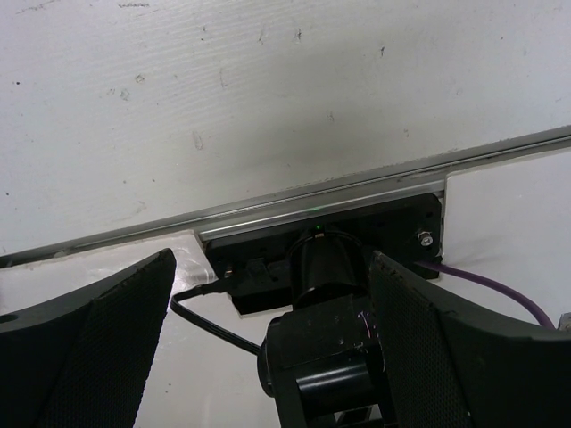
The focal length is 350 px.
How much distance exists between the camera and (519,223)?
0.30 meters

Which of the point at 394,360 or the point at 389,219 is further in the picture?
the point at 389,219

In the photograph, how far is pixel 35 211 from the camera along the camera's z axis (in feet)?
0.90

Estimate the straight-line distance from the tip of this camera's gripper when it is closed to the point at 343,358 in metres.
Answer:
0.08

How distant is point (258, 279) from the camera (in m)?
0.33

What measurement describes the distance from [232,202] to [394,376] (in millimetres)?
195

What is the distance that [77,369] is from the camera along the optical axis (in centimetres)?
8.0

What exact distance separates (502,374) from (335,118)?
20.2 centimetres

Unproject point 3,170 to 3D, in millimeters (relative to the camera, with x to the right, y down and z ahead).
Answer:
(-205, -35, 250)

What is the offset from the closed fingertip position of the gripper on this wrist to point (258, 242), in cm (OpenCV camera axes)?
(-1.7, 0.3, 15.1)

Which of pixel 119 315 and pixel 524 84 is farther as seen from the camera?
pixel 524 84

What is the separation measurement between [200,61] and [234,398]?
0.46 meters

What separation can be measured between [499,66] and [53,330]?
26.4 centimetres

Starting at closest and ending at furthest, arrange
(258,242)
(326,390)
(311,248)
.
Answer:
1. (326,390)
2. (311,248)
3. (258,242)

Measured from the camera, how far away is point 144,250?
0.987 feet

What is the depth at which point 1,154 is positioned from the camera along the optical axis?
24.2 centimetres

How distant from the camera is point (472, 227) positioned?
11.94 inches

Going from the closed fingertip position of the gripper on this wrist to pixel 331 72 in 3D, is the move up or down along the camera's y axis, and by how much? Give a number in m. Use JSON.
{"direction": "up", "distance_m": 0.108}

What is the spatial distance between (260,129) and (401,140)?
10.1 cm

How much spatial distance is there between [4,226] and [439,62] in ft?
1.14

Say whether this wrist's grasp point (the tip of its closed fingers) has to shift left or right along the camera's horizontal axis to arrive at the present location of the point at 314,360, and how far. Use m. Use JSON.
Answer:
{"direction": "right", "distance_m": 0.022}

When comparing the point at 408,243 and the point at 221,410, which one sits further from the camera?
the point at 221,410

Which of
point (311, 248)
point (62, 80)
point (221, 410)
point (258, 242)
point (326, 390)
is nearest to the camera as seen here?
point (326, 390)

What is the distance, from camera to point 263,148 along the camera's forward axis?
24.9cm

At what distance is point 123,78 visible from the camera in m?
0.21

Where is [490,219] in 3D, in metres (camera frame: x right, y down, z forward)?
(0.176, 0.000, 0.298)

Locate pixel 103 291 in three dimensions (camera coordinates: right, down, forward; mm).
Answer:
(-51, 20, 97)
